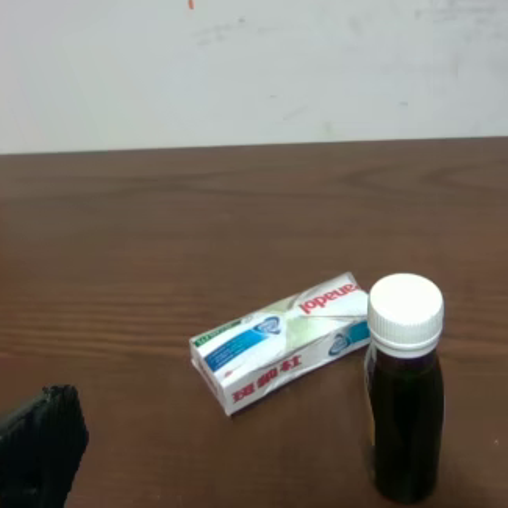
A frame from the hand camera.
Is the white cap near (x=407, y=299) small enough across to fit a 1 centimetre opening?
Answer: No
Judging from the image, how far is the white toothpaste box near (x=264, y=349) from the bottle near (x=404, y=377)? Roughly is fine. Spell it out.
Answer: Eleven centimetres
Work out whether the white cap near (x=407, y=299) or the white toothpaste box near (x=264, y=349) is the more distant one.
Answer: The white toothpaste box
